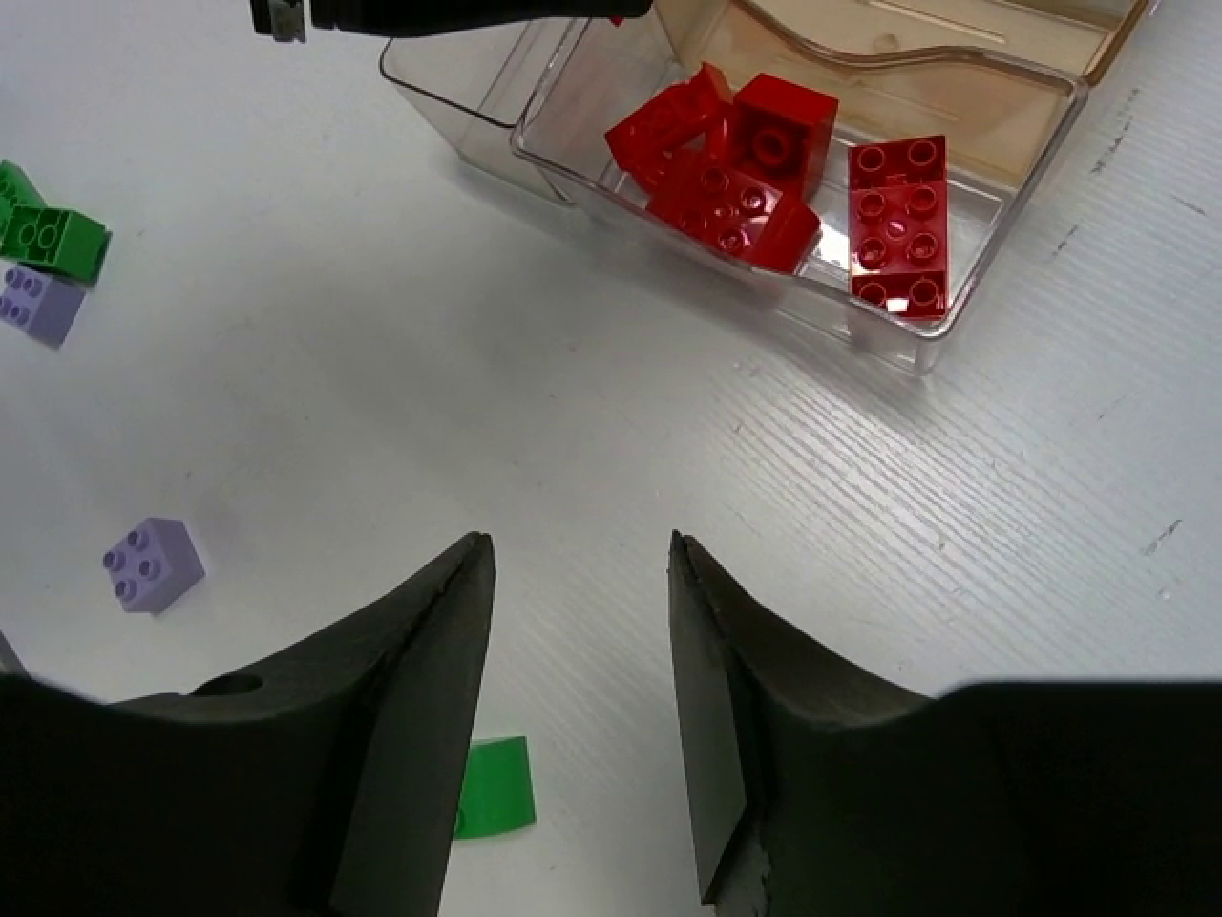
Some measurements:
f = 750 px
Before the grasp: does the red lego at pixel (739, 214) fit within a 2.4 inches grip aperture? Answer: Yes
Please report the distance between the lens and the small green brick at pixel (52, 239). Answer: Somewhere near 39.9 centimetres.
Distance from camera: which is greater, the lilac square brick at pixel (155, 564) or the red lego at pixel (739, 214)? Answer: The lilac square brick is deeper.
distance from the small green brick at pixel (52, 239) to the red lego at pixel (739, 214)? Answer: approx 37.5 centimetres
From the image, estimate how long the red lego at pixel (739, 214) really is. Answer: Roughly 5.7 centimetres at its longest.
